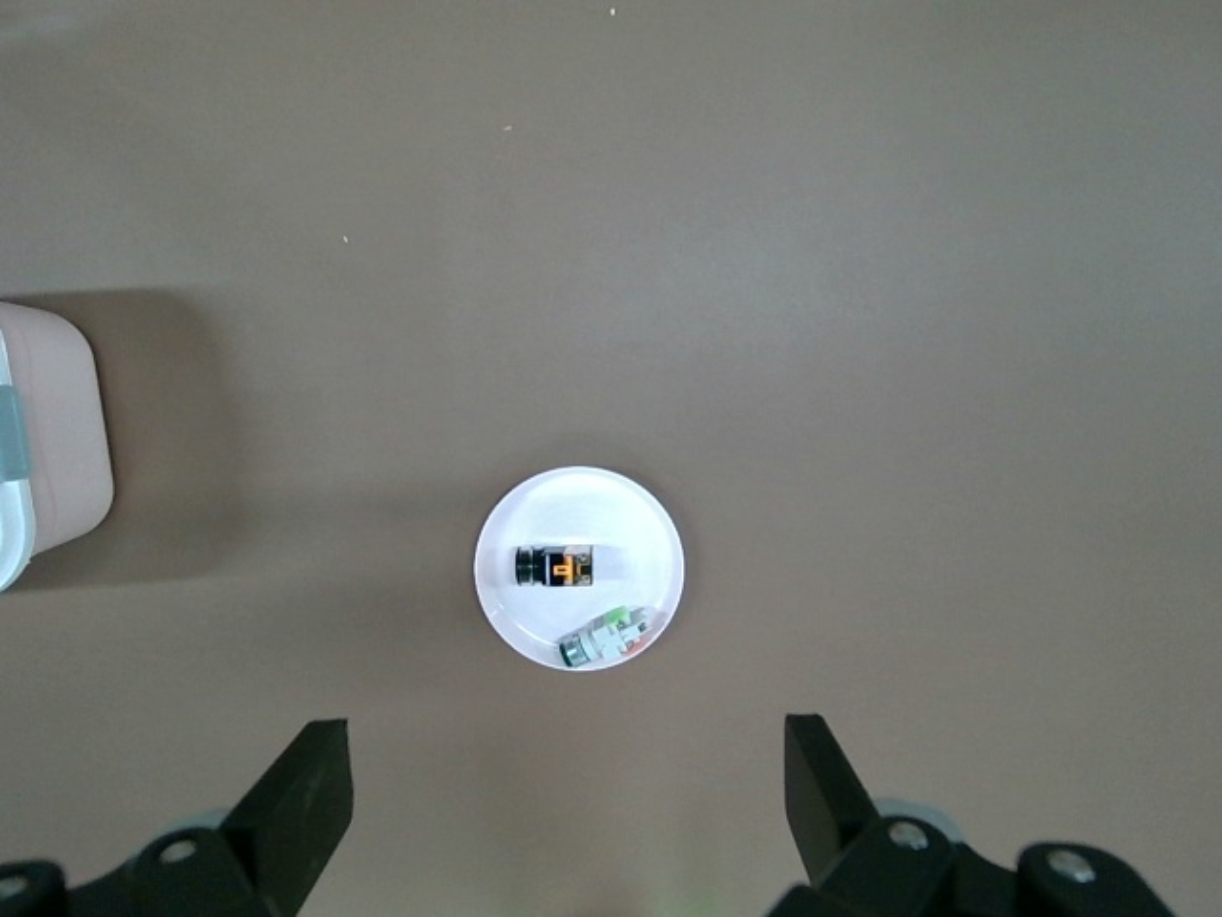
If the robot kept only the left half of the image, would the white box near (50, 440) still be visible?
=> yes
If the white box near (50, 440) were shoved to the left across the picture, would it head toward the edge or the middle?
=> the edge
